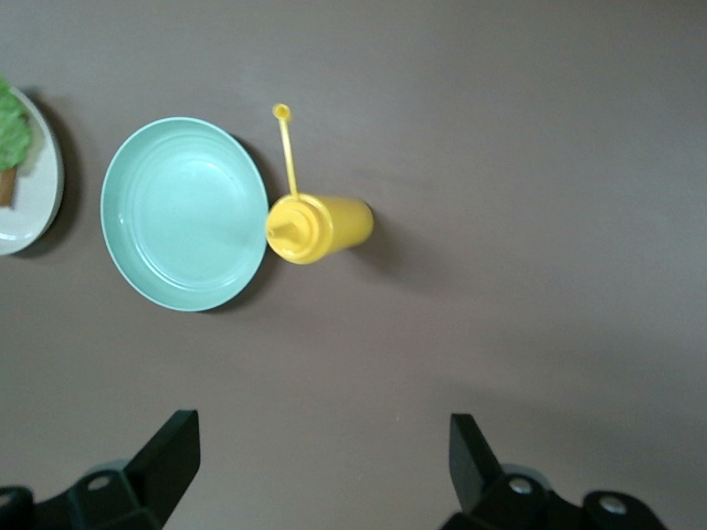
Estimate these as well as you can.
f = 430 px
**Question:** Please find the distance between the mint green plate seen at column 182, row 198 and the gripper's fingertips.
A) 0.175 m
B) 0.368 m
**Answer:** B) 0.368 m

